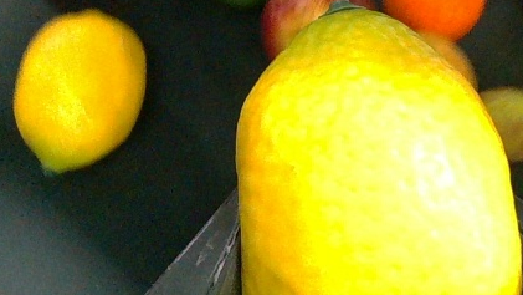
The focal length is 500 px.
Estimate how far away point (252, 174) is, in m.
0.078
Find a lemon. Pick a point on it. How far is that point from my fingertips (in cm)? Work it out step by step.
Where the fingertips would meet: at (367, 203), depth ≈ 10.0 cm
Lemon: at (380, 209), depth ≈ 6.8 cm
Forward = object depth - fingertip depth = 6.8 - 10.0 = -3.2 cm
Right of the fingertips ≈ -0.1 cm
Down from the fingertips ≈ -0.6 cm
Straight-line distance = √(forward² + right² + down²) = √((-3.2)² + (-0.1)² + (-0.6)²) = 3.3 cm
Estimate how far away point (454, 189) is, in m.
0.071
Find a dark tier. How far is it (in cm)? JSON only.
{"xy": [6, 286], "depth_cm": 24.9}
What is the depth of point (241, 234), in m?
0.077
